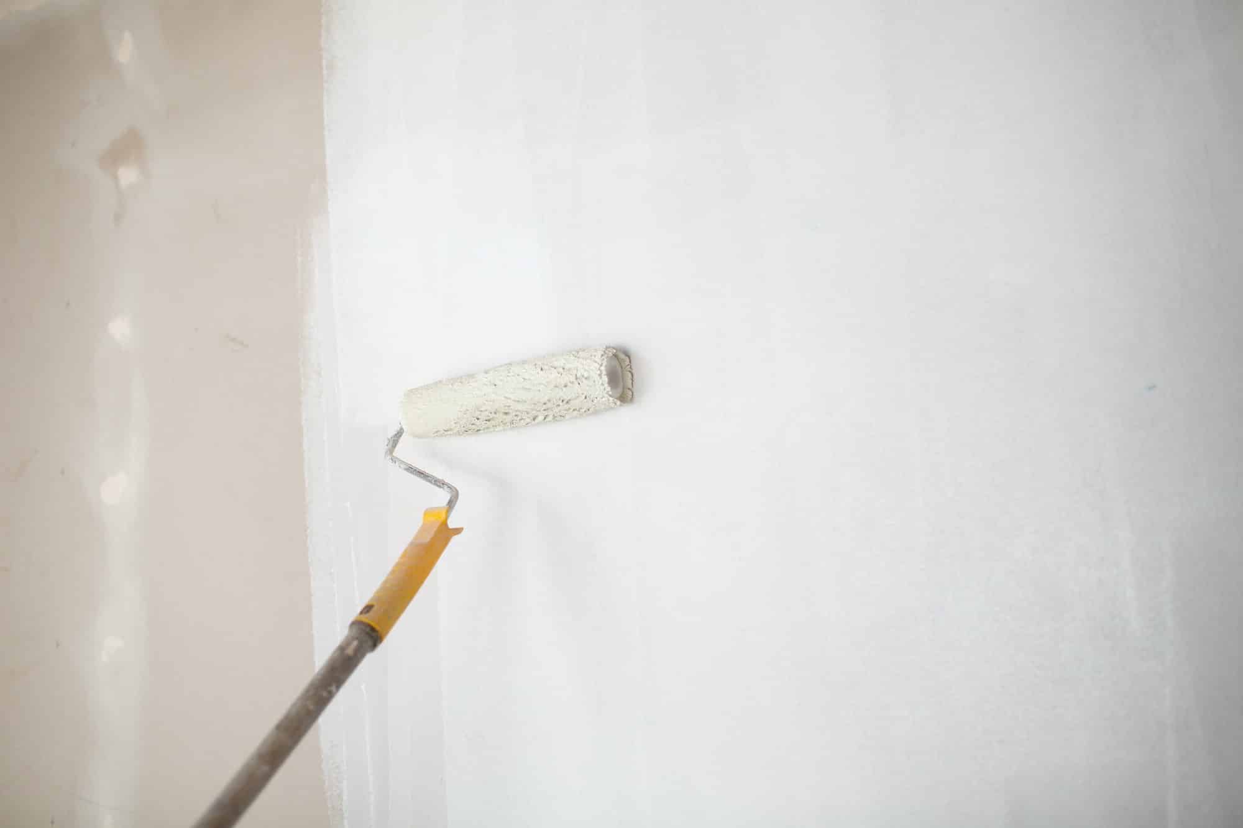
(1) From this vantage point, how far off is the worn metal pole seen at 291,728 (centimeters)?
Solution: That's 65.8 cm.
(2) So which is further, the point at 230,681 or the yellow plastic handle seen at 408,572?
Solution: The point at 230,681 is the more distant one.
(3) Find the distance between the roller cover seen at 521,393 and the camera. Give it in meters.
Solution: Approximately 0.864 m.
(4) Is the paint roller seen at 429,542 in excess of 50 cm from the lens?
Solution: yes
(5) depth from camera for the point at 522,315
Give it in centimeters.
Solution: It's roughly 92.6 cm from the lens.
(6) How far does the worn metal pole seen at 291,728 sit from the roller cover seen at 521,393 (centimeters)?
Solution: Approximately 36.8 cm.
